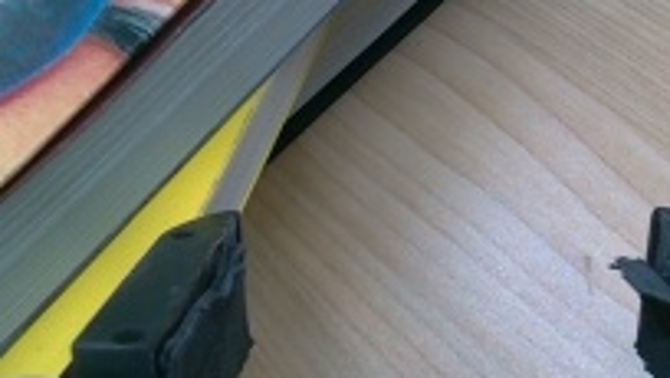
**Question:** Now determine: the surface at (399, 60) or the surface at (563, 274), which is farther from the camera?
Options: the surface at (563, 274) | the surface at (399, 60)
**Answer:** the surface at (399, 60)

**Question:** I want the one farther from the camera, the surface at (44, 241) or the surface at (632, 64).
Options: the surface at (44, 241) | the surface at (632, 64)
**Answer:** the surface at (632, 64)

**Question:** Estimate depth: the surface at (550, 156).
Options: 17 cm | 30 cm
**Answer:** 17 cm

